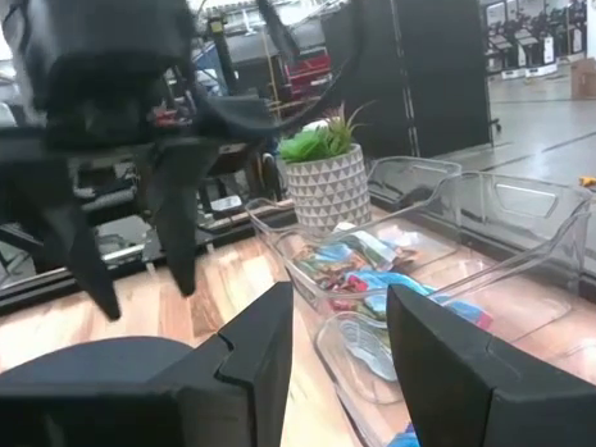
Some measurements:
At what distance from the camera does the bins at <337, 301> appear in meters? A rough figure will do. Close to 0.4 m.
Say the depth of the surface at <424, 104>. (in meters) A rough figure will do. Approximately 4.3 m.
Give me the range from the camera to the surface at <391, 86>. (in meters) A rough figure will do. Somewhere near 4.3 m.
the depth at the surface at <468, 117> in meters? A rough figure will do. Maybe 4.4 m.
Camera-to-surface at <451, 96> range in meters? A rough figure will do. Approximately 4.3 m.
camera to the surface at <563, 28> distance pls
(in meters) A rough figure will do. Looks like 4.8 m.
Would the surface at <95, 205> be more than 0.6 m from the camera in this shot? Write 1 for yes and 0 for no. 1
